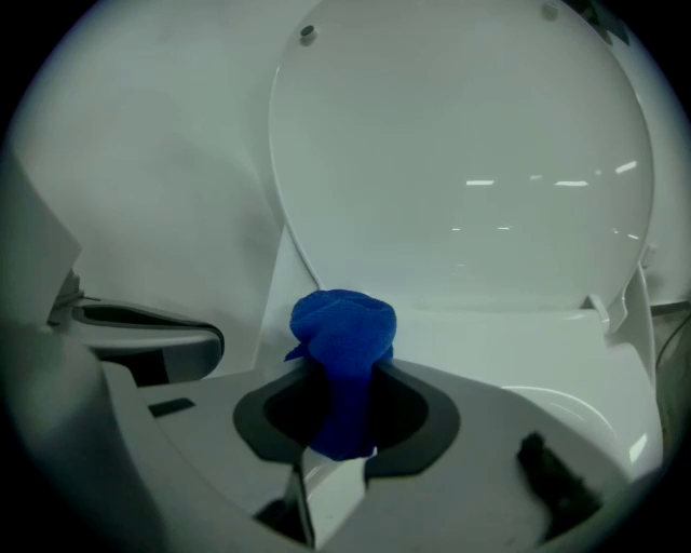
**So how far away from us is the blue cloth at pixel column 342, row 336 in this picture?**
About 0.09 m from the camera.

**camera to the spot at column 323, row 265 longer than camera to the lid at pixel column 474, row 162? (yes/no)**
Yes

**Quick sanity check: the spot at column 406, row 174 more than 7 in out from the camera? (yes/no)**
No

